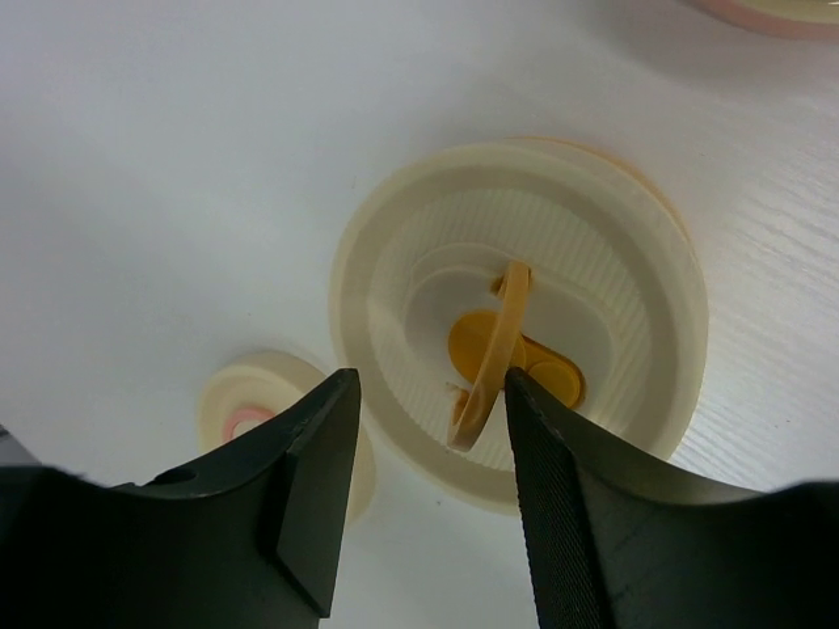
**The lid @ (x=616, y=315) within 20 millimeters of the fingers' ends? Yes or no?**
No.

